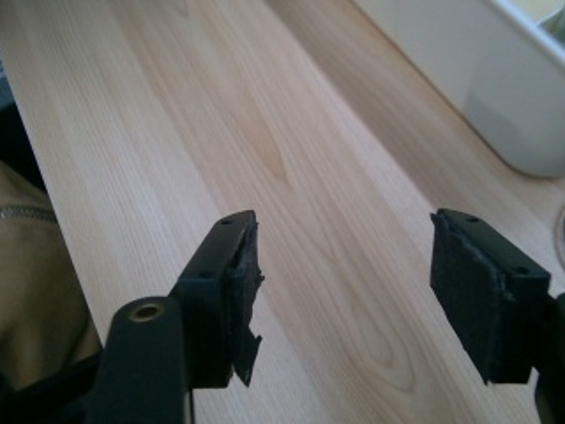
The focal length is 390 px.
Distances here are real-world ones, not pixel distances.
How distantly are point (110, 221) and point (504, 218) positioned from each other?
8.15 inches

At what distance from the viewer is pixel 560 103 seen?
12.8cm

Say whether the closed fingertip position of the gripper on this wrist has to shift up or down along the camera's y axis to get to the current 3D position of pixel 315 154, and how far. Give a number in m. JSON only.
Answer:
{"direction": "up", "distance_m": 0.038}

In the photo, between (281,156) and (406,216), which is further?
(281,156)

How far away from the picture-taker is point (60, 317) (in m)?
0.239

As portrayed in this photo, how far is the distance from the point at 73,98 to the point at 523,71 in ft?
0.838

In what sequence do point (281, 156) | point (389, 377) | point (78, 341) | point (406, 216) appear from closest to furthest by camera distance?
point (389, 377) < point (406, 216) < point (281, 156) < point (78, 341)

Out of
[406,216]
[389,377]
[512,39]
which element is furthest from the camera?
[406,216]

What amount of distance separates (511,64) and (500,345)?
0.118 m

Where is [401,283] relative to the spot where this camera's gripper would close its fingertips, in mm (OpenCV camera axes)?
(38, 27, 66)

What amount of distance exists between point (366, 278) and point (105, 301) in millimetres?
134

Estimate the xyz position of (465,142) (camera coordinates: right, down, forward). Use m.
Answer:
(0.096, -0.037, 0.194)

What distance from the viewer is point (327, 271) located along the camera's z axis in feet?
0.612

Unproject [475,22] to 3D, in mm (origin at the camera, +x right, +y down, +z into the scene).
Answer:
(75, -74, 143)

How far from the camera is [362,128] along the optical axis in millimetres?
209

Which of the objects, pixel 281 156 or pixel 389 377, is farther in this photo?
pixel 281 156

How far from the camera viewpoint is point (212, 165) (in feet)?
0.720

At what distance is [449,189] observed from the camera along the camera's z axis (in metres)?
0.188

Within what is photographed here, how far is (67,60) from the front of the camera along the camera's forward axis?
0.269 m

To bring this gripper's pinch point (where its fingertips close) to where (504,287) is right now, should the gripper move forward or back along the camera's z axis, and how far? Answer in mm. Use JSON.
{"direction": "back", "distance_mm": 46}

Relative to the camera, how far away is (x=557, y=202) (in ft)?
0.575

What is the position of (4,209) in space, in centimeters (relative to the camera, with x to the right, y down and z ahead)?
(-17.2, -0.2, 25.1)

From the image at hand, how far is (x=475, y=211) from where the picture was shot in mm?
182

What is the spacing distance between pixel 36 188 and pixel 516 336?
0.985 ft

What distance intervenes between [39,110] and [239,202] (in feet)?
0.506

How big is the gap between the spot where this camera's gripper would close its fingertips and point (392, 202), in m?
0.090

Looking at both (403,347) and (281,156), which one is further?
(281,156)
